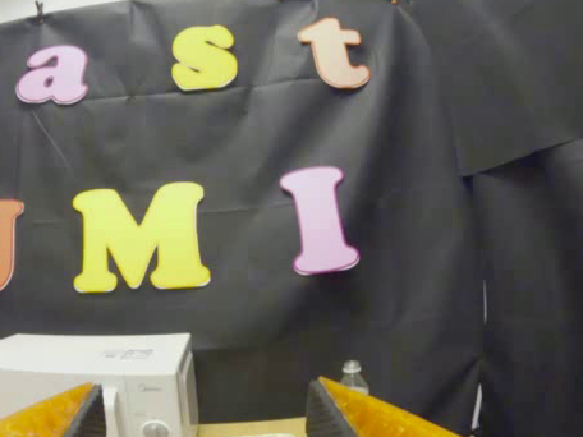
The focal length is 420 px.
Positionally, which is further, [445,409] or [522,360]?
[445,409]

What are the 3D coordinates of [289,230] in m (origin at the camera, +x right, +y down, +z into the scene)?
(-0.004, 0.034, 1.023)

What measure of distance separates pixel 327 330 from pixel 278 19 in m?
1.036

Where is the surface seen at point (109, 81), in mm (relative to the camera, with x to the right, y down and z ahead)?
(-495, -452, 1021)

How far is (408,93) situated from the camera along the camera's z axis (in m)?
1.143

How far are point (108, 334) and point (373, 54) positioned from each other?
1.177 metres

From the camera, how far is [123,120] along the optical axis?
3.312 ft

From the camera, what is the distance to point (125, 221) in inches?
38.08

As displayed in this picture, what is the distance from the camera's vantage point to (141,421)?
52.7 cm

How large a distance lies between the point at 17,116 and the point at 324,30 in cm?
96.4

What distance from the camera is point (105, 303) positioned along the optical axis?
918mm

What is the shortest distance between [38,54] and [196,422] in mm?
1212

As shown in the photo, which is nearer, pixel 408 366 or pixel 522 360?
pixel 522 360

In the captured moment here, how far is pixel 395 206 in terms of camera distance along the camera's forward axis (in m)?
1.081

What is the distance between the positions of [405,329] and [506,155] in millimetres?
556

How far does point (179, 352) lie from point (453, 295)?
733 millimetres

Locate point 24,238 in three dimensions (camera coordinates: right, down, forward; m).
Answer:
(-0.678, 0.057, 0.893)

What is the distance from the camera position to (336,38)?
1156mm

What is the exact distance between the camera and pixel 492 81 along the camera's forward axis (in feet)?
3.030

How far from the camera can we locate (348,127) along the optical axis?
1097 millimetres
